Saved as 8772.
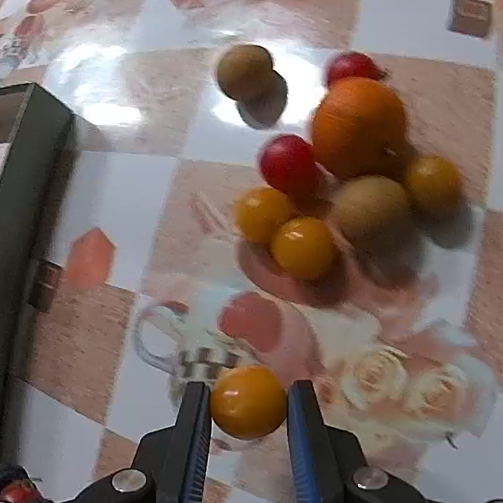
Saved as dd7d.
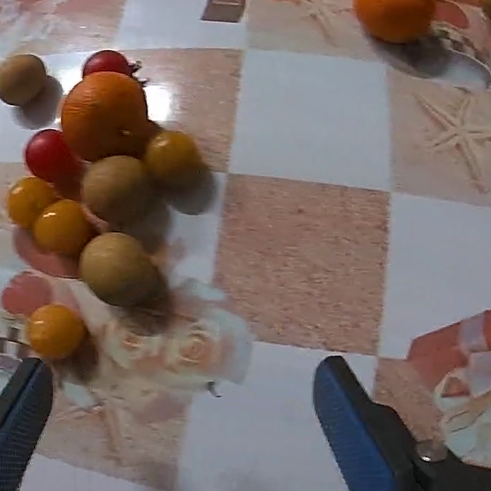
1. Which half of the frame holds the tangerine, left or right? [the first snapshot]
right
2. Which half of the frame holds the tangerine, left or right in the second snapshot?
right
